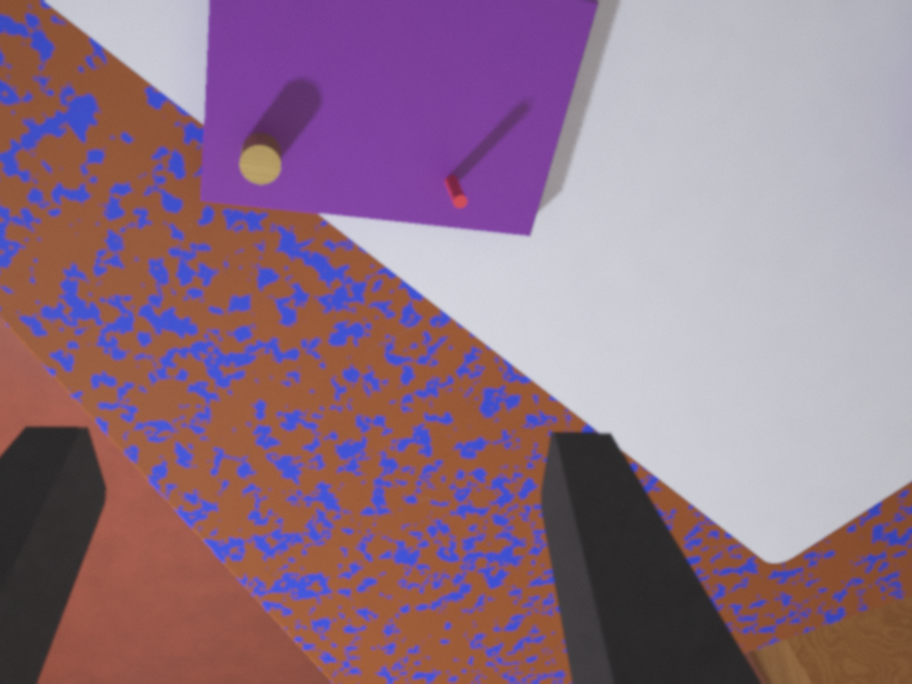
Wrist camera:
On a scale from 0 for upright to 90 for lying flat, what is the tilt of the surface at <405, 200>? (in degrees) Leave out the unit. 90
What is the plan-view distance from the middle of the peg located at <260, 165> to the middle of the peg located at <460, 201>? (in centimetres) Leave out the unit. 6
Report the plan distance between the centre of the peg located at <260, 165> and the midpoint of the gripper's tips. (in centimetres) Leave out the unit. 2
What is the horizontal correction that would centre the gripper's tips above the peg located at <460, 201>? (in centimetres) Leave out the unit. 6
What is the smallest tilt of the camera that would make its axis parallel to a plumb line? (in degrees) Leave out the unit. 36
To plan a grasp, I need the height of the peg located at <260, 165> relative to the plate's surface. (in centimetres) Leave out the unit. 1
